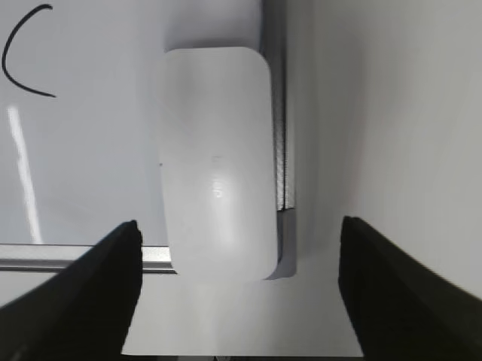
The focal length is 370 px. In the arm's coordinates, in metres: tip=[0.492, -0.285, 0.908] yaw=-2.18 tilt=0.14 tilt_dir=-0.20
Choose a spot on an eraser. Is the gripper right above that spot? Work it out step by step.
Eraser: pixel (215, 162)
Going straight down, the gripper lands at: (245, 164)
Error right in the image ≈ -0.018 m
Error up in the image ≈ 0.001 m
Image right, in the arm's axes = (cos(yaw), sin(yaw)) = (cos(-2.18), sin(-2.18)) = (-0.572, -0.820)
Image up, in the arm's axes = (-sin(yaw), cos(yaw)) = (0.820, -0.572)
Move = error right × image right + error up × image up = -0.018 × (-0.572, -0.820) + 0.001 × (0.820, -0.572) = (0.011, 0.014) m
Target = tip + move = (0.492, -0.285) + (0.011, 0.014) = (0.503, -0.271) m
Distance to move = √(0.011² + 0.014²) = 0.018 m
Lined up (within 0.02 m)? 0.018 < 0.02, so yes
